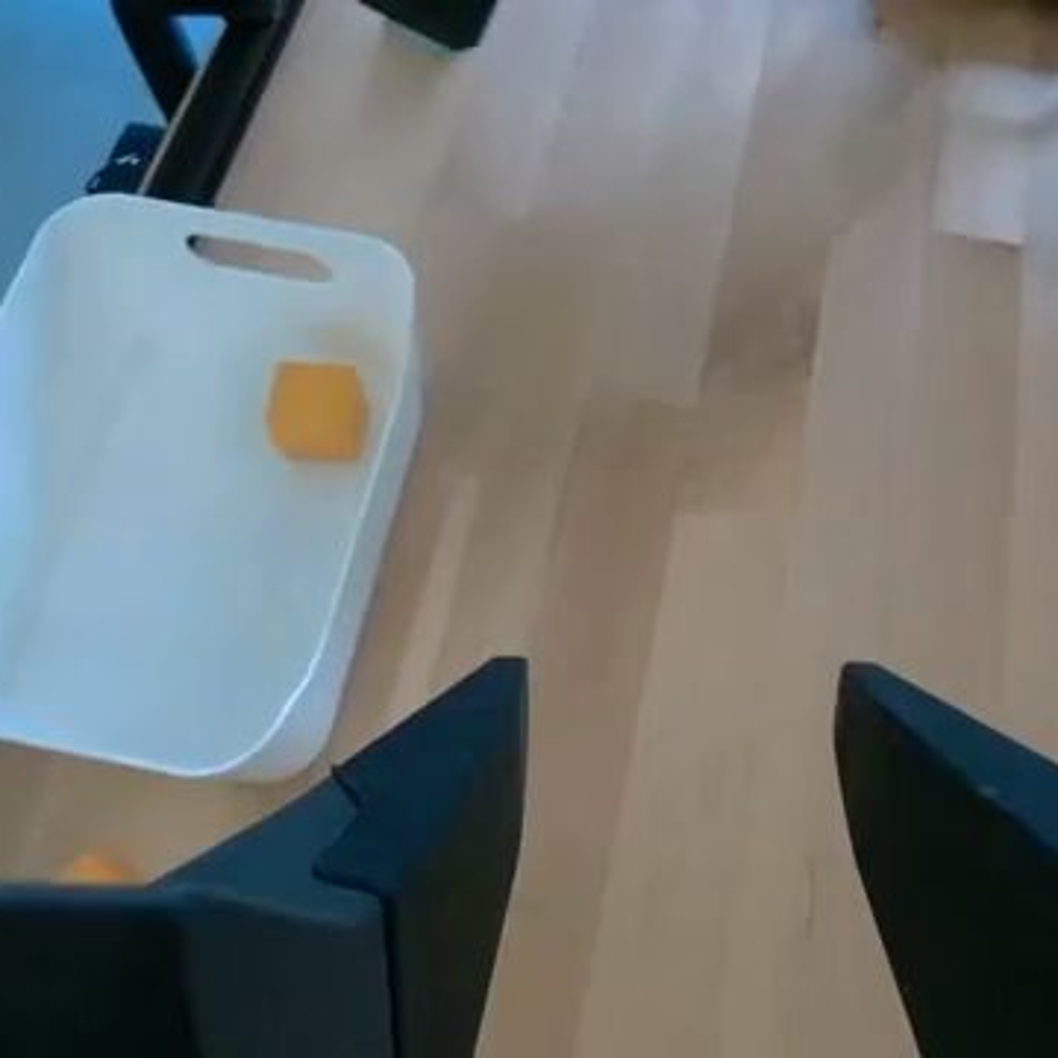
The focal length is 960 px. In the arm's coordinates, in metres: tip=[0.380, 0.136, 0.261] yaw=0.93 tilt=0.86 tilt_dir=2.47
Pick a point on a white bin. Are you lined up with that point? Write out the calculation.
White bin: pixel (7, 630)
Going straight down, the gripper lands at: (612, 951)
Gap right in the picture ~ -0.234 m
Gap up in the picture ~ 0.111 m
Picture right, in the arm's axes = (cos(yaw), sin(yaw)) = (cos(0.93), sin(0.93)) = (0.598, 0.802)
Picture up, in the arm's axes = (-sin(yaw), cos(yaw)) = (-0.802, 0.598)
Move = gap right * picture right + gap up * picture up = -0.234 * (0.598, 0.802) + 0.111 * (-0.802, 0.598) = (-0.229, -0.121) m
New position = tip + move = (0.380, 0.136) + (-0.229, -0.121) = (0.151, 0.015) m
Distance to move = sqrt((-0.229)**2 + (-0.121)**2) = 0.259 m
Lined up (within 0.02 m)? 0.259 >= 0.02, so no
